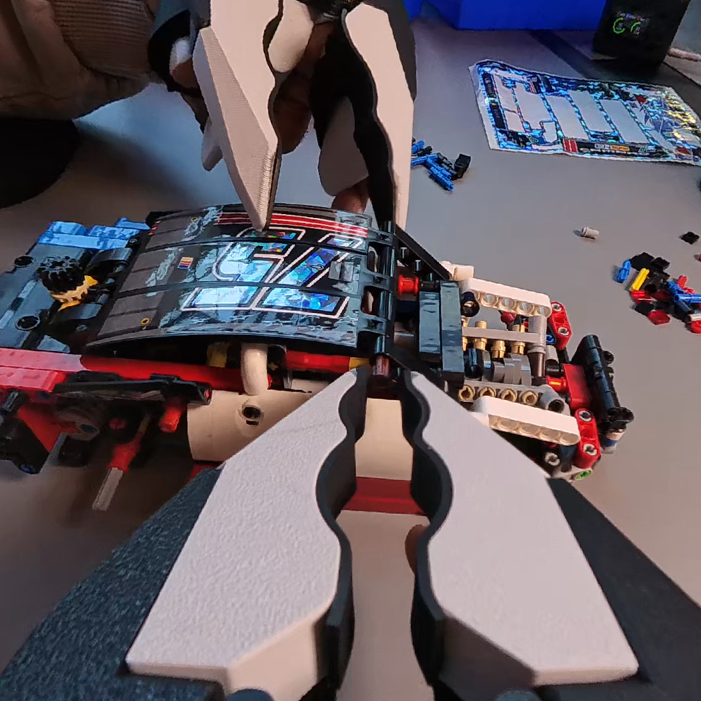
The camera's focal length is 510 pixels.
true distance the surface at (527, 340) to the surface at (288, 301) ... 9.5 cm
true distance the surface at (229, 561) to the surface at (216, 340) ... 8.9 cm
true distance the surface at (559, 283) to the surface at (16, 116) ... 34.4 cm
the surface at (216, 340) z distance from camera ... 15.5 cm
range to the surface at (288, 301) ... 16.2 cm
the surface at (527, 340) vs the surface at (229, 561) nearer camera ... the surface at (229, 561)
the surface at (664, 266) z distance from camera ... 30.3 cm
